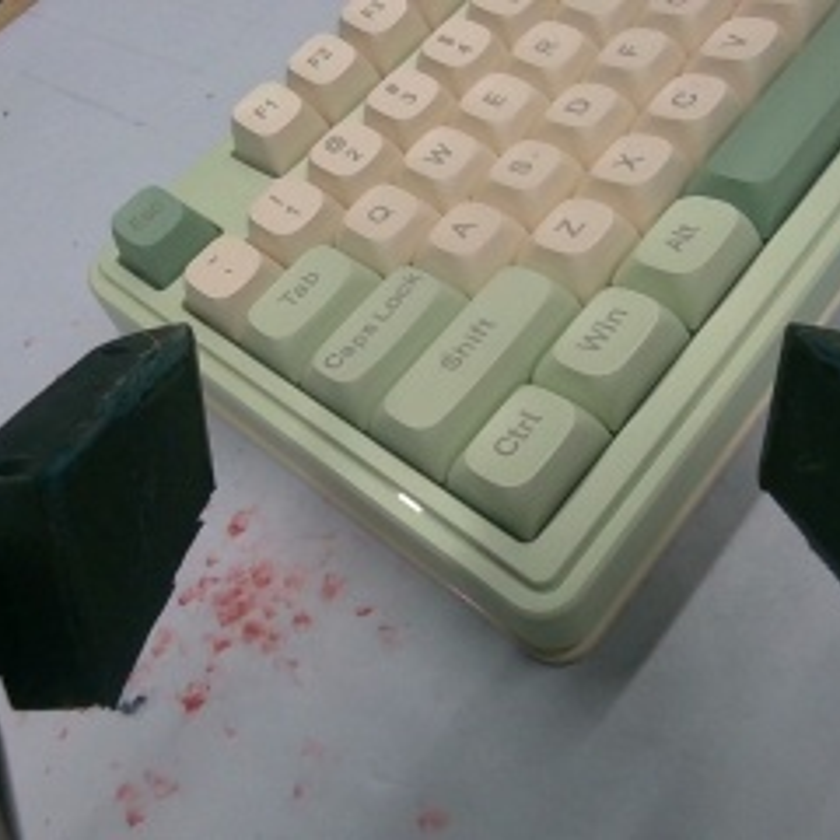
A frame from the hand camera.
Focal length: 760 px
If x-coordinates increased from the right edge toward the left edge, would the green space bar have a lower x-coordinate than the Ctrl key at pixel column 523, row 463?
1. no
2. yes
2
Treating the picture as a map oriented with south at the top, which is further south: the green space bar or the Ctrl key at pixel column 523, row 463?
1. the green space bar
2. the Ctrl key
1
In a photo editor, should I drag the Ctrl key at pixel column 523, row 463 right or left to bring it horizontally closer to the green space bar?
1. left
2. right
2
